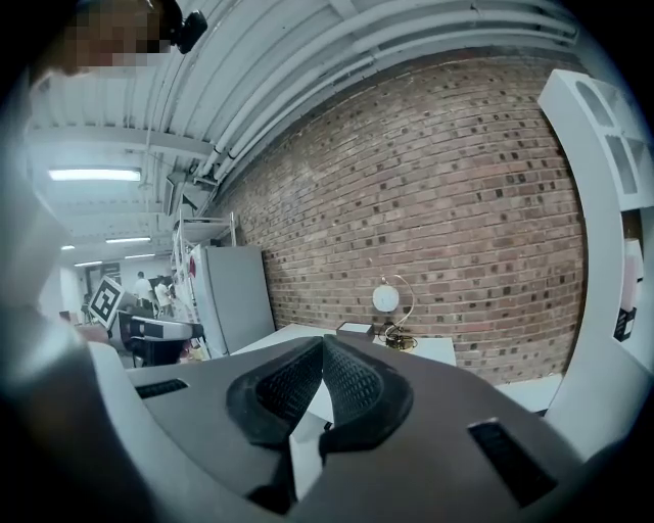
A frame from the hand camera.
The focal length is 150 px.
[request] Seen from the camera, which is farther off, the wall at pixel (409, 175) or the point at (458, 244)? Answer in a sentence.
[reply] When the wall at pixel (409, 175) and the point at (458, 244) are compared by camera distance, the farther is the wall at pixel (409, 175).
[request] I need the actual distance from the point at (458, 244) to the wall at pixel (409, 175), not the on-screen one. Answer in a sentence.
[reply] A straight line from the point at (458, 244) to the wall at pixel (409, 175) would be 43.6 cm long.
[request] I'm trying to tell which is farther from the camera, the point at (278, 173) or the point at (327, 171). Answer in a sentence.
[reply] Of the point at (278, 173) and the point at (327, 171), the more distant from the viewpoint is the point at (278, 173).
[request] In terms of distance from the camera, does the point at (450, 246) exceed the point at (340, 280)? Return a boolean.
[reply] false
[request] What is the distance between the camera and the point at (450, 186)? Answer in a sentence.
[reply] In this image, the depth of the point at (450, 186) is roughly 60.1 cm.
